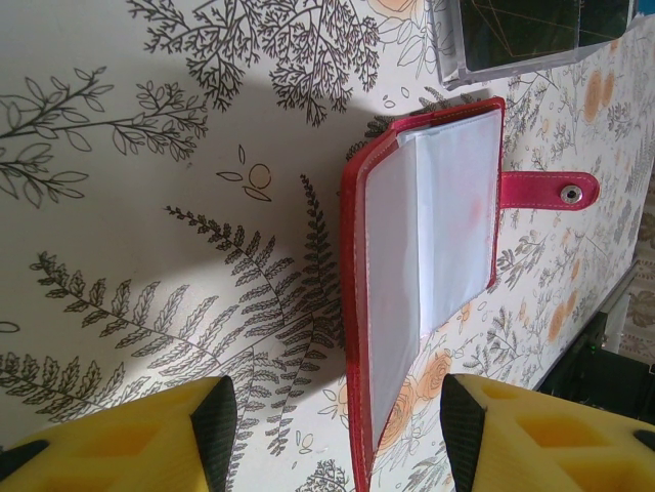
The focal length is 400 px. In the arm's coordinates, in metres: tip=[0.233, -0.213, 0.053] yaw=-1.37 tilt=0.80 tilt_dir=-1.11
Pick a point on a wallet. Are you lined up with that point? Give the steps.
Wallet: at (426, 190)
Spot straight below the gripper: (242, 335)
Offset right in the picture ≈ 0.080 m
Offset up in the picture ≈ 0.037 m
Picture right, in the arm's axes = (cos(yaw), sin(yaw)) = (cos(-1.37), sin(-1.37)) = (0.199, -0.980)
Picture up, in the arm's axes = (-sin(yaw), cos(yaw)) = (0.980, 0.199)
Move = offset right × picture right + offset up × picture up = 0.080 × (0.199, -0.980) + 0.037 × (0.980, 0.199) = (0.052, -0.071) m
New position = tip + move = (0.233, -0.213) + (0.052, -0.071) = (0.285, -0.284) m
Distance to move = √(0.052² + (-0.071)²) = 0.088 m
Lined up (within 0.02 m)? 0.088 ≥ 0.02, so no
